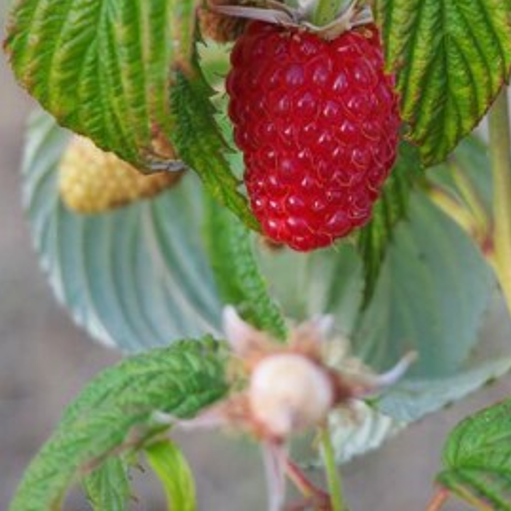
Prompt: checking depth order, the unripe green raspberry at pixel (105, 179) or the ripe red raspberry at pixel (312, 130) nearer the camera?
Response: the ripe red raspberry

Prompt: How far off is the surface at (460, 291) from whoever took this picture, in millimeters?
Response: ~383 mm

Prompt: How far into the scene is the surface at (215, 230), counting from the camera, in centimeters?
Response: ~32.6 cm

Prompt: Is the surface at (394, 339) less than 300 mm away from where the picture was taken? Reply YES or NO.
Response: NO

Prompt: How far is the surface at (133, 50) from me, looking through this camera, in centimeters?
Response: ~25.2 cm

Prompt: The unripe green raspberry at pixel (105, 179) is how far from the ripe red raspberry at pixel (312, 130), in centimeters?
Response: ~8.2 cm

